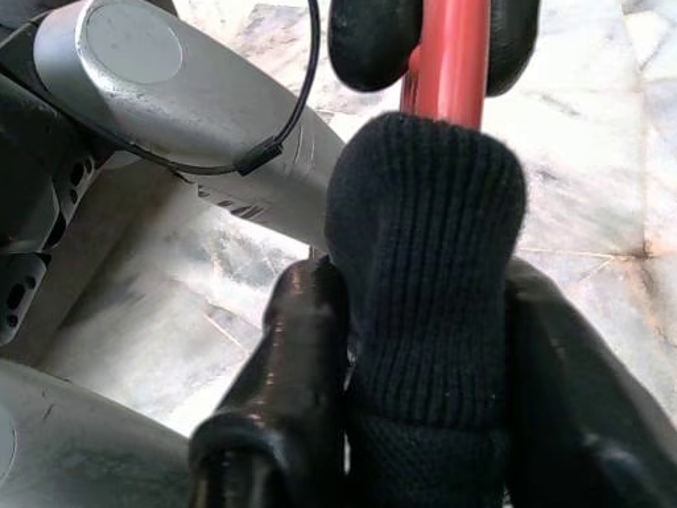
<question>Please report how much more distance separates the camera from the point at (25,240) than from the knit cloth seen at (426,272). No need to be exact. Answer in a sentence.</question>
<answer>Along the optical axis, the point at (25,240) lies beyond the knit cloth seen at (426,272) by 20 cm.</answer>
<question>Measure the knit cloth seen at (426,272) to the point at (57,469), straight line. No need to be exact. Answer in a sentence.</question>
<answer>distance from the knit cloth seen at (426,272) to the point at (57,469) is roughly 23 cm</answer>
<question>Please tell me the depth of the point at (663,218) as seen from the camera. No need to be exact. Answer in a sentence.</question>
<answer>In camera coordinates, the point at (663,218) has a depth of 86 cm.</answer>
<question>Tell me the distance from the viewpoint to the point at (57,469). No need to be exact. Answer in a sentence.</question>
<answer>The point at (57,469) appears at a camera distance of 23 cm.</answer>
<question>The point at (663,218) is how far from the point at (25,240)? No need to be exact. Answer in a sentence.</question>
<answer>A string stretched from the point at (25,240) to the point at (663,218) would measure 92 cm.</answer>
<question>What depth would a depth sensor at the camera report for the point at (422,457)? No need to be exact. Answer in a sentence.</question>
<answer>Relative to the camera, the point at (422,457) sits at a depth of 7 cm.</answer>
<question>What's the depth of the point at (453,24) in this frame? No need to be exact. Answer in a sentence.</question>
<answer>The camera is separated from the point at (453,24) by 8 cm.</answer>
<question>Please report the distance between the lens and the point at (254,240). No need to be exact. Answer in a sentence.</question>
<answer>The z-distance from the camera to the point at (254,240) is 102 cm.</answer>
